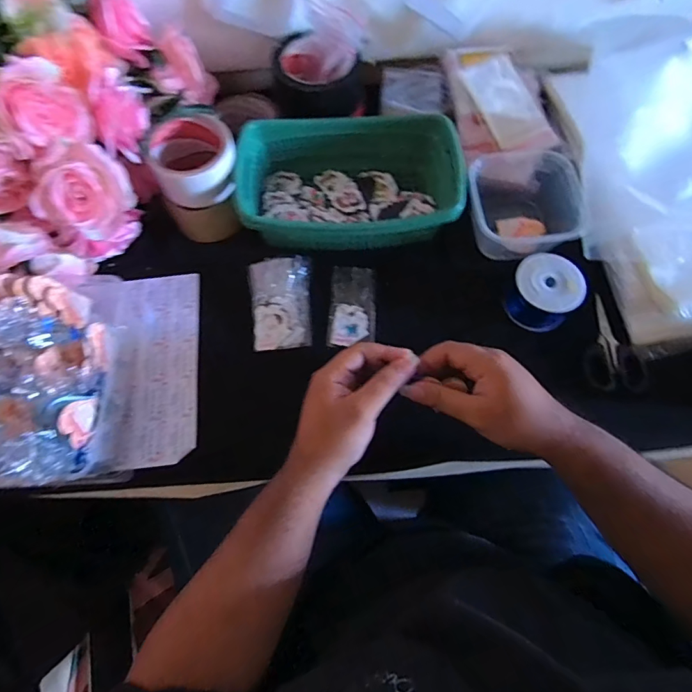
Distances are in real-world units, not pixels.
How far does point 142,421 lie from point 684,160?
624 mm

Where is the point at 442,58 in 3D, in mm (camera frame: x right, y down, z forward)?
(120, -361, 575)

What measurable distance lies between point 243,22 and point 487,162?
32.5 cm

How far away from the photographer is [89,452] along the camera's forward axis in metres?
0.398

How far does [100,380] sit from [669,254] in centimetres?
58.0

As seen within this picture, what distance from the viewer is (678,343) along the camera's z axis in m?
0.485

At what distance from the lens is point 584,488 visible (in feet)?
1.225

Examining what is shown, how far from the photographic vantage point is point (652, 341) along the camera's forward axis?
48.6 centimetres

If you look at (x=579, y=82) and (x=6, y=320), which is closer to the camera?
(x=6, y=320)

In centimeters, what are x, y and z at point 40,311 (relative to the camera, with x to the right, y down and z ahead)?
(-29.4, -3.3, 43.7)

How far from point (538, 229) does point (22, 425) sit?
0.564 metres

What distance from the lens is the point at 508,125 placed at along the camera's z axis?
21.28 inches

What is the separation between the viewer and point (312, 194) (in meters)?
0.562

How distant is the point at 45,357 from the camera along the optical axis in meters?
0.413

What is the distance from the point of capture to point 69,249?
0.502m

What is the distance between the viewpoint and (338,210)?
21.22 inches

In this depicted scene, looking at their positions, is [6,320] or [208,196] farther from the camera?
[208,196]

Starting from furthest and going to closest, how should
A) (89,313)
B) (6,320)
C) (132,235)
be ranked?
(132,235)
(89,313)
(6,320)

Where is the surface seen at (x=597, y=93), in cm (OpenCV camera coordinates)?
(28.8, -29.0, 52.7)

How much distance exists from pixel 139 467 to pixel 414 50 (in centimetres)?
59.3

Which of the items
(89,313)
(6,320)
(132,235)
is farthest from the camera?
(132,235)

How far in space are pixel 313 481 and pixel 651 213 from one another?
42.8cm
